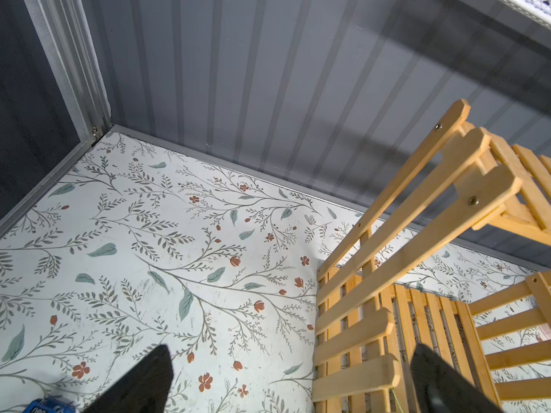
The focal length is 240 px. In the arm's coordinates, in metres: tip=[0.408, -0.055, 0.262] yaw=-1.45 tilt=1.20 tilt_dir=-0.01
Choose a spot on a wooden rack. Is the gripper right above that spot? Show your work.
Wooden rack: at (505, 182)
Going straight down, the gripper lands at: (222, 410)
Offset right in the image ≈ 0.112 m
Offset up in the image ≈ 0.080 m
Image right, in the arm's axes = (cos(yaw), sin(yaw)) = (cos(-1.45), sin(-1.45)) = (0.121, -0.993)
Image up, in the arm's axes = (-sin(yaw), cos(yaw)) = (0.993, 0.121)
Move = offset right · image right + offset up · image up = 0.112 · (0.121, -0.993) + 0.080 · (0.993, 0.121) = (0.093, -0.102) m
New position = tip + move = (0.408, -0.055) + (0.093, -0.102) = (0.501, -0.157) m
Distance to move = √(0.093² + (-0.102)²) = 0.138 m
Lined up (within 0.02 m)? 0.138 ≥ 0.02, so no
